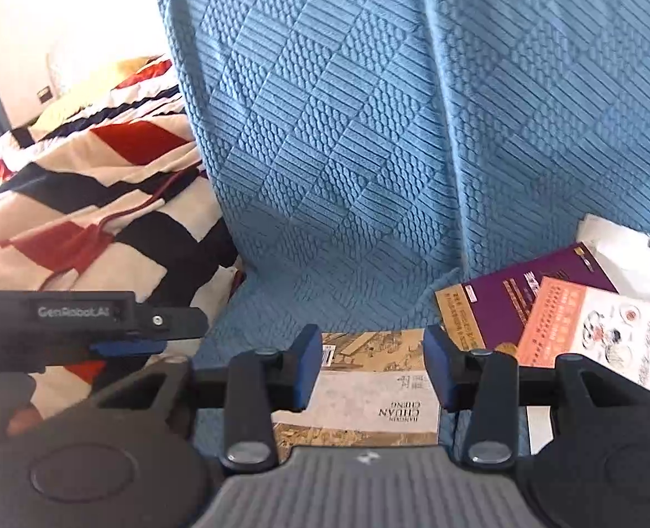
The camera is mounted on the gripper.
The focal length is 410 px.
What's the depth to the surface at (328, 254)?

601 mm

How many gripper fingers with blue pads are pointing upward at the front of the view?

There are two gripper fingers.

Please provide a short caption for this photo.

Gripper facing books on blue fabric

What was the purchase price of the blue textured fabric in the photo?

The photo cannot show its price.

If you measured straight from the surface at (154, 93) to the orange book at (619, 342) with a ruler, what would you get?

1326 mm

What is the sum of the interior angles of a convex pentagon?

540 degrees

